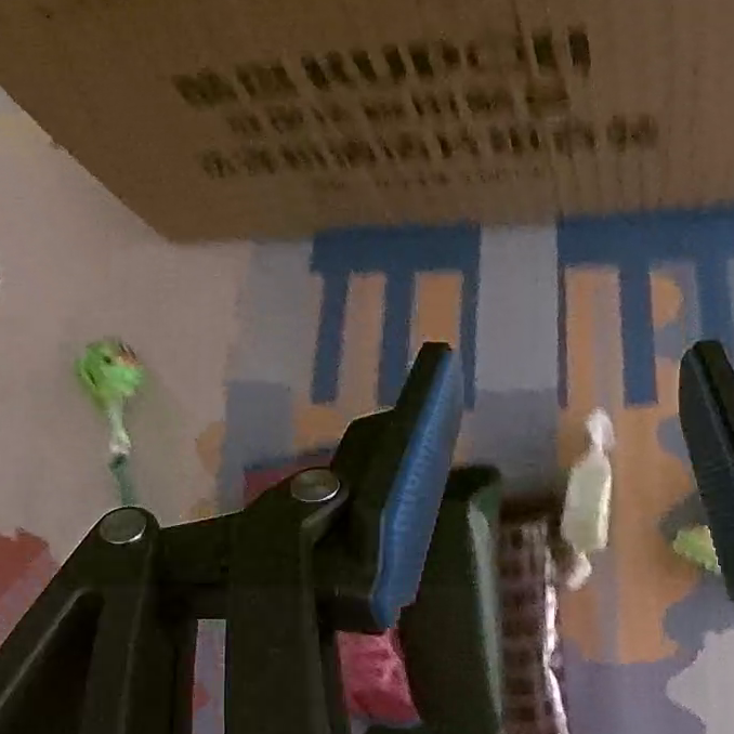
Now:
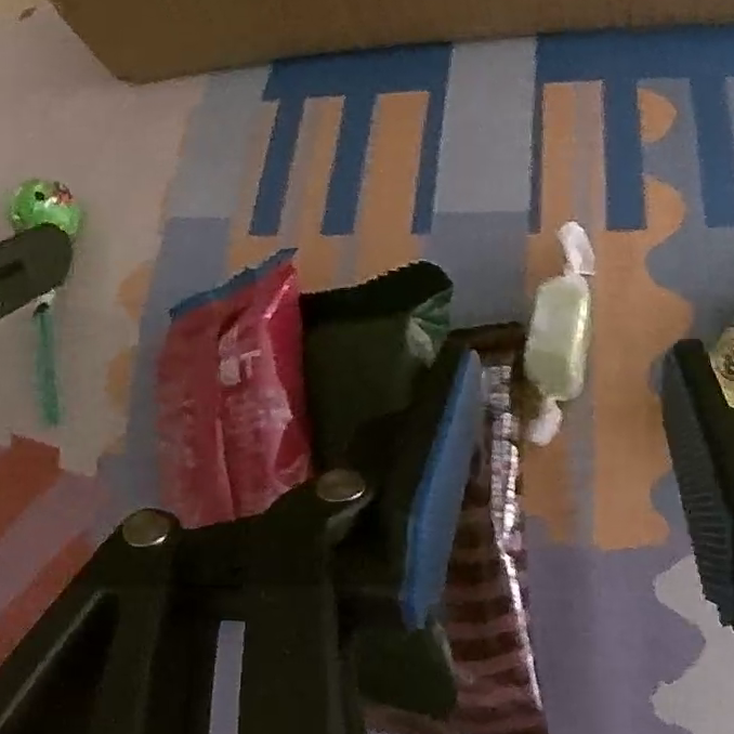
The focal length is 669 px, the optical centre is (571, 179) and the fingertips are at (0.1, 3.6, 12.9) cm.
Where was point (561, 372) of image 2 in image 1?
[590, 535]
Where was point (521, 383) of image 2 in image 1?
[557, 540]
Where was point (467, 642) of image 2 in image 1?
out of view
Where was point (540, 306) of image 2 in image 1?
[572, 485]
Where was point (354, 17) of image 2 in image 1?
[390, 204]
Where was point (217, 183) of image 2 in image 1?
[274, 351]
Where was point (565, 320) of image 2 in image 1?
[592, 495]
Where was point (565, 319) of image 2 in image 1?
[593, 494]
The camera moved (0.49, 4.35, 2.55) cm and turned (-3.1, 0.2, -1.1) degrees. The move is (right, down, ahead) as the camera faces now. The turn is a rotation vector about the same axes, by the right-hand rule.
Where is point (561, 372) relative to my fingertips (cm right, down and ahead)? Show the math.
In image 1: (590, 535)
Lens distortion: too large to triangulate
Estimated depth ≈ 13.2 cm
Right of the camera = (x - centre x) * depth / focal length = (561 - 571) * 13.2 / 669 = -0.2 cm
Down from the camera = (y - centre y) * depth / focal length = (372 - 179) * 13.2 / 669 = 3.8 cm
From the fingertips = (right, down, depth) - fingertips = (-0.2, 3.8, 13.2) - (0.1, 3.6, 12.9) = (-0.3, 0.2, 0.3) cm
Between the fingers? yes
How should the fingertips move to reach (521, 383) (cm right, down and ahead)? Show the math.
In image 1: (557, 540)
Lens distortion: too large to triangulate
Estimated depth ≈ 14.1 cm
Right of the camera ≈ -1.1 cm
Down from the camera ≈ 4.5 cm
From the fingertips = (right, down, depth) - fingertips = (-1.1, 4.5, 14.1) - (0.1, 3.6, 12.9) = (-1.2, 0.9, 1.2) cm
Between the fingers? maybe
